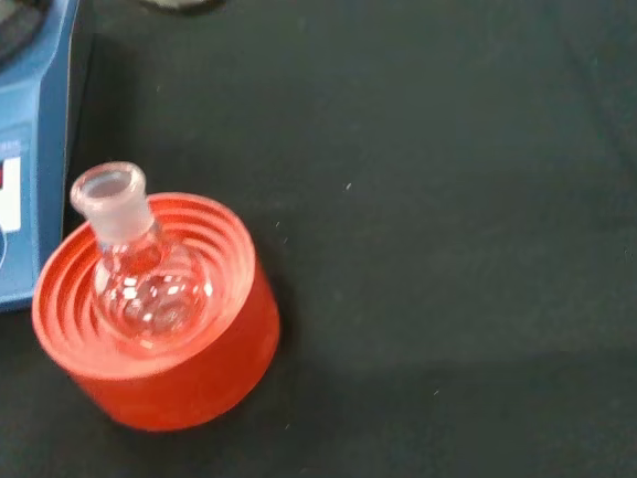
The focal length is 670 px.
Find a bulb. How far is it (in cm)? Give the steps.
Pixel: (151, 293)
Edges: (109, 163), (165, 338)
Span in pixels = sqrt((165 - 109)^2 + (338 - 163)^2) = 184 px
Physical span: about 7.4 cm
Depth = focal length * physical span / span in pixels = 670 * 7.4 / 184 = 26.9 cm
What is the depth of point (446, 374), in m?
0.285
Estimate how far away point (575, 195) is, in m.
0.333
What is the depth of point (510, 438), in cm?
26.5
